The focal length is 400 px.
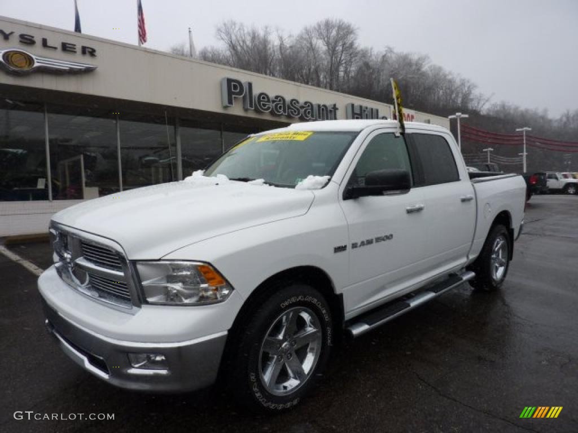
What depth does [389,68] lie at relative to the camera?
170 ft

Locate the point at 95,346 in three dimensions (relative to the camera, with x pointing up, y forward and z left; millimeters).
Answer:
(-693, 2145, 1030)

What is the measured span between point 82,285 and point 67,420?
832 millimetres

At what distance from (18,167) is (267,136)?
31.1ft

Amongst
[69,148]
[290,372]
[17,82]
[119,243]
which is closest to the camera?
[119,243]

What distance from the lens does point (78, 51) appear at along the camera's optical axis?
9.99 metres

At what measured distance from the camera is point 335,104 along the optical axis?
16.7 metres

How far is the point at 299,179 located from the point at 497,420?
2052 mm

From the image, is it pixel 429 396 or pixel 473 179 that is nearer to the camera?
pixel 429 396

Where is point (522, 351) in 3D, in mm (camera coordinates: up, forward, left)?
(-1141, 3396, -1970)

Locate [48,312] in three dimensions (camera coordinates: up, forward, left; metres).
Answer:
(-0.64, 2.66, 1.59)

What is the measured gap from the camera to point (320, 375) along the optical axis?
9.12 ft

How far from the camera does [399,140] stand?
3678 mm

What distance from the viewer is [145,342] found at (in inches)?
79.5

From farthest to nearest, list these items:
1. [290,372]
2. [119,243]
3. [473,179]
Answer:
[473,179], [290,372], [119,243]

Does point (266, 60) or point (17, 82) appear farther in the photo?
point (266, 60)

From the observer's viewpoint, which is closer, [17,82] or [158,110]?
[17,82]

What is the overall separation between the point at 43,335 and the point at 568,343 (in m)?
4.77

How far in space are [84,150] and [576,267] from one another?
1185 cm

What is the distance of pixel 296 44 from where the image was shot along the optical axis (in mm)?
53781

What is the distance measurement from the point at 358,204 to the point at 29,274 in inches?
215

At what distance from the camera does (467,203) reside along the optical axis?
4188 millimetres

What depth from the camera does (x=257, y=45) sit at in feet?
161
